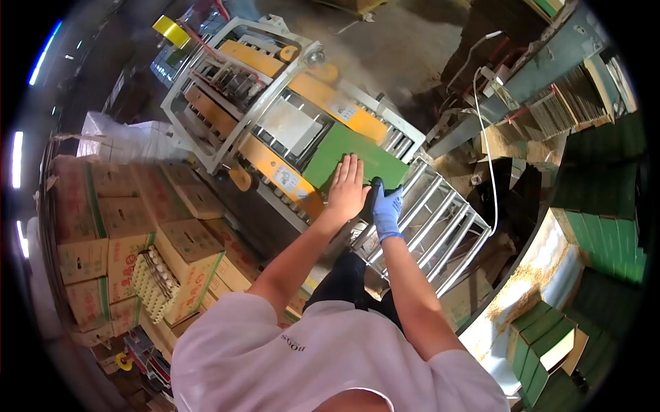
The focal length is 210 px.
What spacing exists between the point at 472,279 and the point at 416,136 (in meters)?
0.865

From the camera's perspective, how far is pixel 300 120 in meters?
0.598

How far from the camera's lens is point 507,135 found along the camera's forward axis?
666mm

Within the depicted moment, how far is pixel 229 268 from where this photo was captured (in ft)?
3.581

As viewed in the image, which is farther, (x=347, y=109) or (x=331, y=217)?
(x=347, y=109)

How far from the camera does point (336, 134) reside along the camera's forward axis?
0.594 m

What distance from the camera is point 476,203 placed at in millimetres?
1203

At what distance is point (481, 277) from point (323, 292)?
903mm

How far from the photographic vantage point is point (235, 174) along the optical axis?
643mm

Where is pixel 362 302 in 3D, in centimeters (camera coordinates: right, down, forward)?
(9.0, 29.6, 55.5)

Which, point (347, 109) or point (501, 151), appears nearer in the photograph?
point (347, 109)

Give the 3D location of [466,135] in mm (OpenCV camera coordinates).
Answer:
(642, -307, 814)

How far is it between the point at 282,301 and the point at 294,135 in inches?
17.94

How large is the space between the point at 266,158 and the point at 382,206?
0.383 metres

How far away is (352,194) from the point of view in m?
0.522

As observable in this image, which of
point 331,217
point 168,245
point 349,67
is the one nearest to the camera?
point 331,217

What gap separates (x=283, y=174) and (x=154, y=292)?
0.894 metres

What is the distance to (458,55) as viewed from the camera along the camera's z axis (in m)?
0.511

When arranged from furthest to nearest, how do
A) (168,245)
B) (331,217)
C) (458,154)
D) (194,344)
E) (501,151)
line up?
1. (458,154)
2. (168,245)
3. (501,151)
4. (331,217)
5. (194,344)

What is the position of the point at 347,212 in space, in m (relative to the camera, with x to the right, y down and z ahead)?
(0.039, 0.030, 0.505)

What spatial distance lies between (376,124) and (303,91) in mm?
252

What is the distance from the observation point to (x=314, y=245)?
44.9 centimetres
